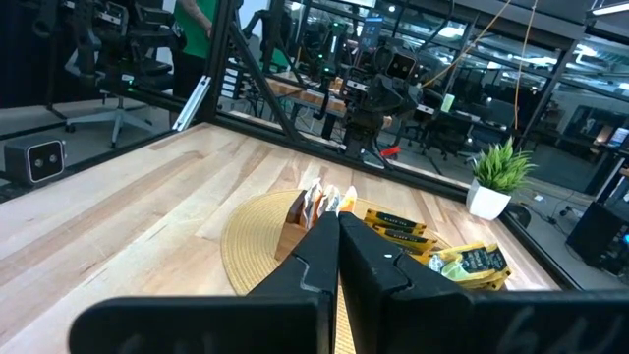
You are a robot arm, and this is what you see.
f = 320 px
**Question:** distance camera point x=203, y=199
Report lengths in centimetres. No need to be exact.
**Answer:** 45 centimetres

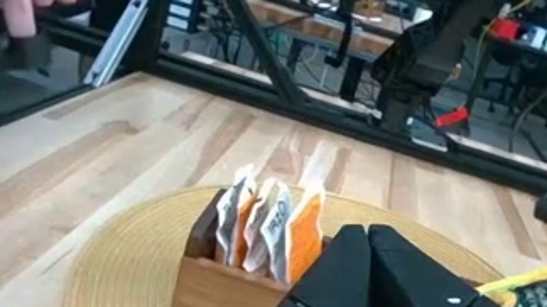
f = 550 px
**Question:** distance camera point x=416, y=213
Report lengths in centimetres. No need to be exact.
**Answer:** 57 centimetres

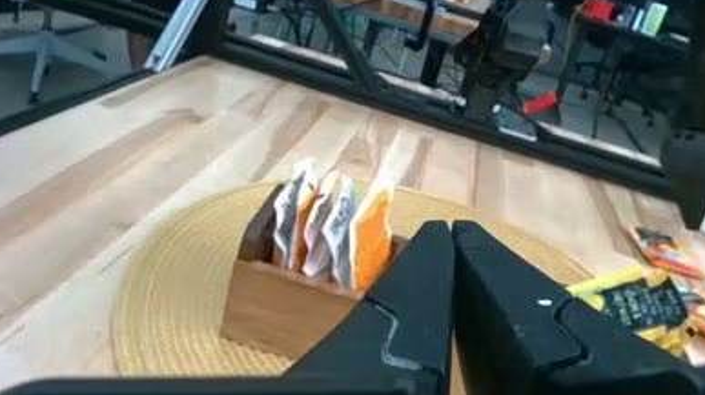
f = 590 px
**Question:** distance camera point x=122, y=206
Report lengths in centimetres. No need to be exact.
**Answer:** 43 centimetres

